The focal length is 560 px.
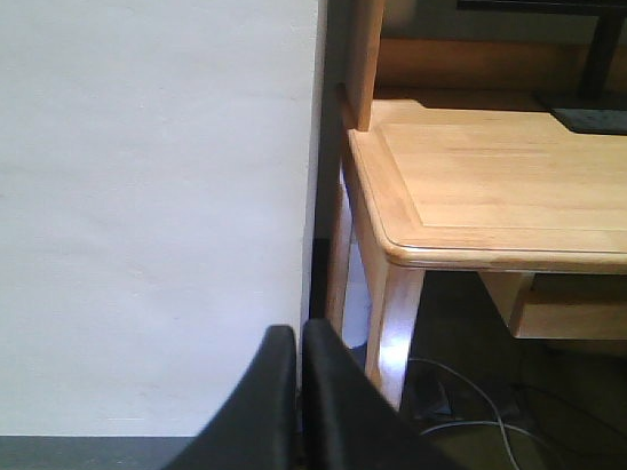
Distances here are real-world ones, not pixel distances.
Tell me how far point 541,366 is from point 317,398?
1.546 meters

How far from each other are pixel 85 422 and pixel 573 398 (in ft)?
3.657

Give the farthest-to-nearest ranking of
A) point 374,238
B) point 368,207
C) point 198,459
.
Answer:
point 368,207
point 374,238
point 198,459

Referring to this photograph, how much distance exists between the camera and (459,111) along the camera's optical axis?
0.873 m

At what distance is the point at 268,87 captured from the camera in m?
0.732

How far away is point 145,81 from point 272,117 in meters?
0.170

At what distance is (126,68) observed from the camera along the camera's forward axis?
707mm

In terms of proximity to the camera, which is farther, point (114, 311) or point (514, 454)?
point (514, 454)

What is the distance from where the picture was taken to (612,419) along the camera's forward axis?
1362 mm

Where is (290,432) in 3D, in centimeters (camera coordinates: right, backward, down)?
(-0.4, -8.6, 3.0)

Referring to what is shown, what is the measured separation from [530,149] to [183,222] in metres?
0.495

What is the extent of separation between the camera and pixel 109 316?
920mm

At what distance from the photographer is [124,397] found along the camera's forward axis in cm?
102.4

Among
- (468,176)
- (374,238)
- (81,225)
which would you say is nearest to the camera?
(374,238)

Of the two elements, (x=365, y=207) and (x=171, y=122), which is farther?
(x=171, y=122)

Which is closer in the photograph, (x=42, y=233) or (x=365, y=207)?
(x=365, y=207)

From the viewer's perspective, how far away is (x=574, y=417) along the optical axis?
1.357 meters

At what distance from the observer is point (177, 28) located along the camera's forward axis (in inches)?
26.97

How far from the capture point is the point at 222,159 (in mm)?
783

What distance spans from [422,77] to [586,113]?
26.2 cm

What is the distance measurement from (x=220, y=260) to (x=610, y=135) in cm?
59.5

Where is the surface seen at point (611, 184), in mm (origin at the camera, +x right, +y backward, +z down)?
(347, -671, -59)

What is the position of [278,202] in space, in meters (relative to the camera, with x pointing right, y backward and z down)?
(-0.052, -0.826, -0.047)
